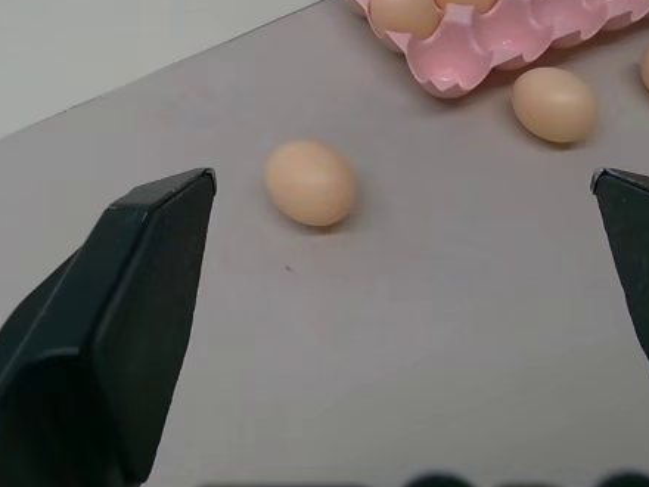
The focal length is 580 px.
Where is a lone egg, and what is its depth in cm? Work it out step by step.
Location: (311, 183)
Endpoints: (264, 184), (357, 184)
Apparent span = 357 - 264 = 93 px
Physical span ≈ 4.3 cm
Depth = focal length × physical span / apparent span = 580 × 4.3 / 93 = 26.8 cm
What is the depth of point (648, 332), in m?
0.087
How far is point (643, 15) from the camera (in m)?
0.369
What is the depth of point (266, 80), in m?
0.359
